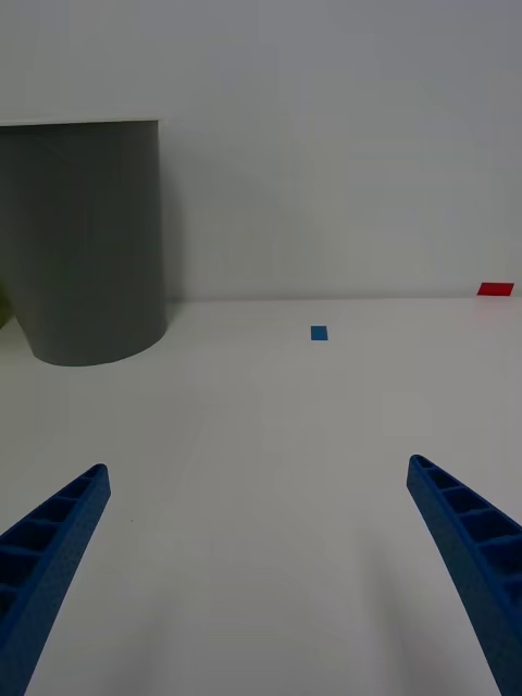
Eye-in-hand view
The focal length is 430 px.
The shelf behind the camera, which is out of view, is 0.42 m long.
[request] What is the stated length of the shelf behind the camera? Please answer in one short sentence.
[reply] The shelf is stated to be 0.42 m long.
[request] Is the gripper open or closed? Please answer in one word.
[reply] Open
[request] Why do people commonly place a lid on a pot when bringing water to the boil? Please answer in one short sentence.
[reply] A lid traps heat, so the water boils sooner.
[request] When you look at this picture and think about how far things are from the camera, which would you say is nearer, point (236, 660) or point (486, 174)?
[reply] point (236, 660)
[request] Which lies at the greater depth: the gray bin located at (87, 239) or point (185, 454)?
[reply] the gray bin located at (87, 239)
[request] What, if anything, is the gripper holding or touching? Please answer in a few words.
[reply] Nothing at all
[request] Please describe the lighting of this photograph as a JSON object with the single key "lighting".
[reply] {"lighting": "dim"}
